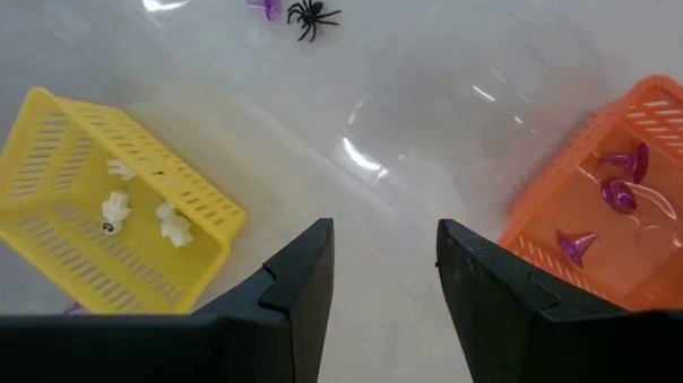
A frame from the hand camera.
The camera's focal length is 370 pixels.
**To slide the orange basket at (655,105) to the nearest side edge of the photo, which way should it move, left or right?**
right

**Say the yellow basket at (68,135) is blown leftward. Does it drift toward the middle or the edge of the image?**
the edge

